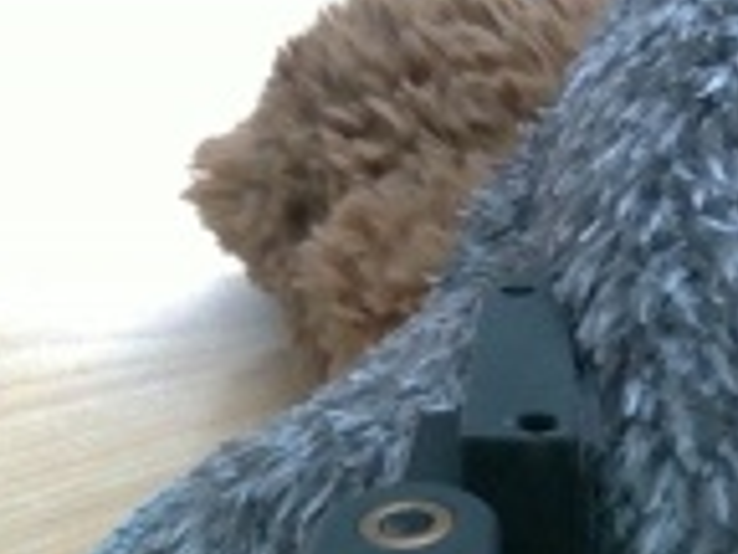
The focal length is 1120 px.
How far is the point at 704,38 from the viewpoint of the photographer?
0.106 meters

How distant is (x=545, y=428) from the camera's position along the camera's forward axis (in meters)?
0.082

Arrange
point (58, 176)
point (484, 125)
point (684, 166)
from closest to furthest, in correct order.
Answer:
point (684, 166)
point (484, 125)
point (58, 176)

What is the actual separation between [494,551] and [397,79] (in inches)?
7.94

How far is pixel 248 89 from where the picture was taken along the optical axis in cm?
41.6

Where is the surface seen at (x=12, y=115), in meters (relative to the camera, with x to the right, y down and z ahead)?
(-0.109, -0.050, 0.390)

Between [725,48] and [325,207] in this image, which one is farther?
[325,207]

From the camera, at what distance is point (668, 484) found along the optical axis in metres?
0.081

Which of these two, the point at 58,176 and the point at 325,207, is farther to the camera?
the point at 58,176

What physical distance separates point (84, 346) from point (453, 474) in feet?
0.755

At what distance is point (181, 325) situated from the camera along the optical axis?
12.33 inches

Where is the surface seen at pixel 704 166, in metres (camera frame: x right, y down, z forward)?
(0.030, -0.010, 0.096)

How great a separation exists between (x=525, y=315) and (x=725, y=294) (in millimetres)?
18

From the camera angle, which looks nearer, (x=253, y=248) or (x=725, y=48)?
(x=725, y=48)

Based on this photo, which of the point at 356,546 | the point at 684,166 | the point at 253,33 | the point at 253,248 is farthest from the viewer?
the point at 253,33

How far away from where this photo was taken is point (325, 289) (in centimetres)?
26.2

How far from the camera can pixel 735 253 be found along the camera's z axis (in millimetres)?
91

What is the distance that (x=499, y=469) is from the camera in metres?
0.079

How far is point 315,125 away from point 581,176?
176 millimetres

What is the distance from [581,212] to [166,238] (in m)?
0.254

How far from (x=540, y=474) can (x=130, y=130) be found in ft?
1.068

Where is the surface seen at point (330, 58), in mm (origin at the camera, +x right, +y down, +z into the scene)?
(-7, -50, 272)

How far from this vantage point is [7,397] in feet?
0.949
